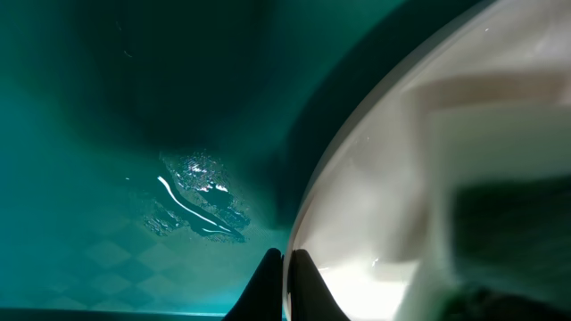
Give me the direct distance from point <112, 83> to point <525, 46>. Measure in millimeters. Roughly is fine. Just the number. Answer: 110
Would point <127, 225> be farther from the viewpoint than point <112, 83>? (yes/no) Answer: Yes.
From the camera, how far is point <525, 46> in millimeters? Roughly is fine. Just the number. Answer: 79
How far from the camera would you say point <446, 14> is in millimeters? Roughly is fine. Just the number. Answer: 72
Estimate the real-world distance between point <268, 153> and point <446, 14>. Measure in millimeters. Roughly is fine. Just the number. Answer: 60
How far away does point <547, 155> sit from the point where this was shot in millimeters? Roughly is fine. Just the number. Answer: 101
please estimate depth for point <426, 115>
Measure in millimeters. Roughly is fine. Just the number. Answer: 87
